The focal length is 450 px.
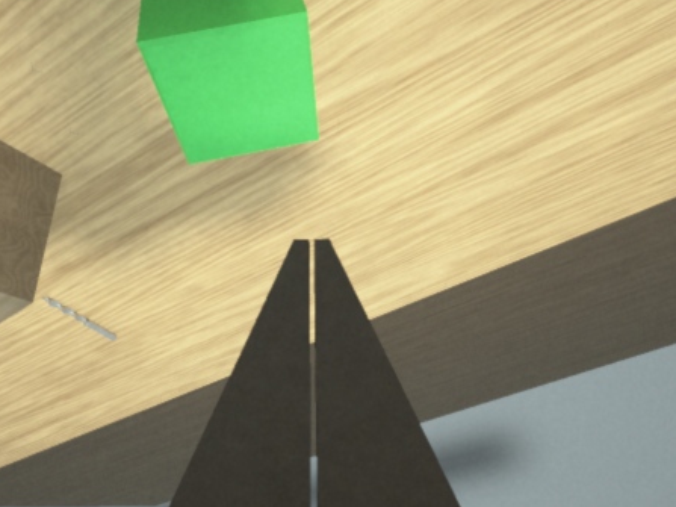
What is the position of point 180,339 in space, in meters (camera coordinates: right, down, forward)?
(-0.122, 0.065, 0.340)

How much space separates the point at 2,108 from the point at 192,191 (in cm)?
8.3

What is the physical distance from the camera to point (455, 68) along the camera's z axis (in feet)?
0.62

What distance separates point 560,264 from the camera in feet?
7.10

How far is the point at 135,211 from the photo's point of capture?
0.21m

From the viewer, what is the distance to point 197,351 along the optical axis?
0.36m

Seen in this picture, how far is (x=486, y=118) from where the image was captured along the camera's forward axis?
0.22m

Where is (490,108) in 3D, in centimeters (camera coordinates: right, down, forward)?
(7.2, -6.9, 21.1)

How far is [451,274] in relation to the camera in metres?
0.34

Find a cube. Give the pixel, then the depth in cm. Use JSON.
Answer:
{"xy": [230, 53], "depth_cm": 11.3}

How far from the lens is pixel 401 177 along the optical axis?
0.784ft

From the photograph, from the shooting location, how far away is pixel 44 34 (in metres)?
0.14

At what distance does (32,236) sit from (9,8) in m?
0.08
